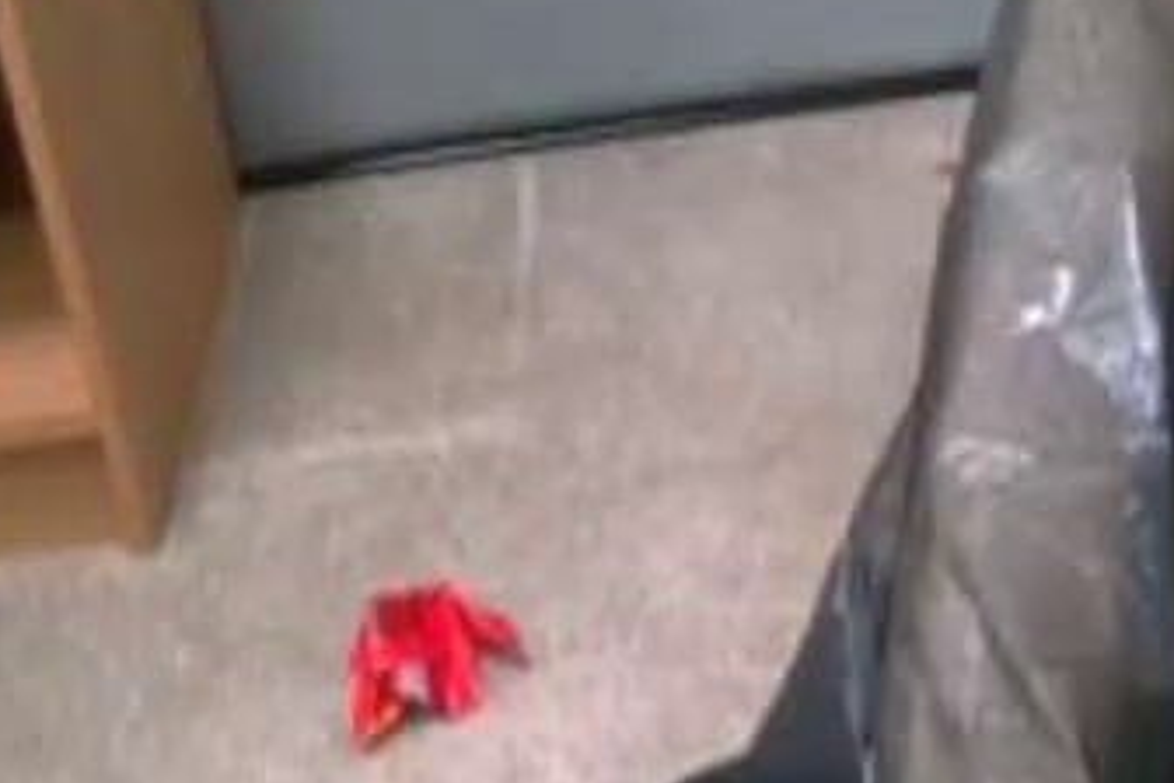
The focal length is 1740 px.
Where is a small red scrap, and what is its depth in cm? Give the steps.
Position in the image: (424, 637)
Edge pixels: (351, 679), (509, 622)
Size in pixels = √((509 - 351)² + (679 - 622)²) = 168 px
Actual size ≈ 8.0 cm
Distance from the camera = focal length × actual size / size in pixels = 1740 × 8.0 / 168 = 82.9 cm
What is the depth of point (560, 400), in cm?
101.1
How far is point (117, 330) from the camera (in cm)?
90.7
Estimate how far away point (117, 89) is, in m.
0.940
